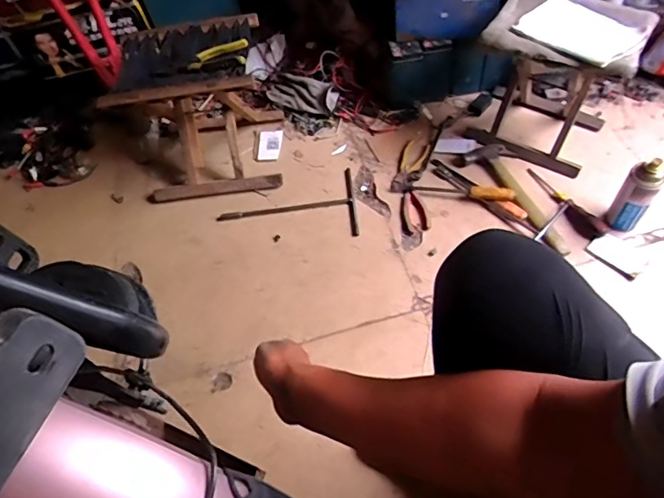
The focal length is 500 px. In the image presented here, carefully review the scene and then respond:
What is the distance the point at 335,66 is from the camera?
1321 millimetres

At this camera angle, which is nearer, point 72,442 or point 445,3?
point 72,442

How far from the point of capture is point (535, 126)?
128.5 centimetres

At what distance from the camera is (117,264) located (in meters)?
1.102

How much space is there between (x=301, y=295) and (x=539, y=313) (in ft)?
2.056

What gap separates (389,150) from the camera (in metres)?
1.230

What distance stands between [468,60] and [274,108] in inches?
20.37

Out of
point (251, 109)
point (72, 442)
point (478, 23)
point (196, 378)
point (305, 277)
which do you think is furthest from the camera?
point (251, 109)

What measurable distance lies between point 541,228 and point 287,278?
0.557 meters

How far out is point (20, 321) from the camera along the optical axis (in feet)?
0.712

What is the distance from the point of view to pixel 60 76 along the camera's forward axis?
135.6cm

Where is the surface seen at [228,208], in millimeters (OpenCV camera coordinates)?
(-240, -94, 1162)

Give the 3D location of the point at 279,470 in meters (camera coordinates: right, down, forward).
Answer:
(-0.086, 0.366, 0.833)

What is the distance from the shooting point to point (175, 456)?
380 mm

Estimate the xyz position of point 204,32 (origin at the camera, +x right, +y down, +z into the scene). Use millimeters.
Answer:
(-272, -466, 1065)

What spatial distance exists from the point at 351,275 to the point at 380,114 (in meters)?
0.500

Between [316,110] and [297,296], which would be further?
[316,110]

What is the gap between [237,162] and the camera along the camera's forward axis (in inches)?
45.88

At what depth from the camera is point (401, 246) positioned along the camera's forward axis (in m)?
1.072

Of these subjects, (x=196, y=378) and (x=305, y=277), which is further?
(x=305, y=277)

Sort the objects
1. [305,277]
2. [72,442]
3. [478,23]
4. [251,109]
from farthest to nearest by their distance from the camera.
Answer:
[251,109], [478,23], [305,277], [72,442]

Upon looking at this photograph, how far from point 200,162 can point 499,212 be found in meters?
0.709

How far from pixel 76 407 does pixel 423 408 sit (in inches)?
10.09
